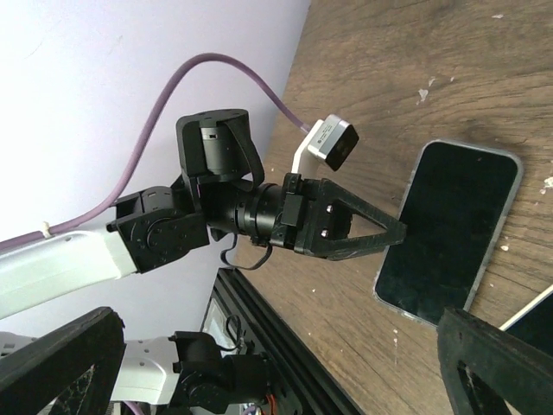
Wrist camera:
depth order pixel (538, 65) vs pixel (39, 309) - farther: pixel (39, 309)
deeper object, pixel (434, 253) vs pixel (160, 387): pixel (160, 387)
distance from camera to pixel (176, 272): 0.73 metres
pixel (314, 250) z-depth: 0.28 metres
camera-to-pixel (188, 87) distance: 0.64 metres
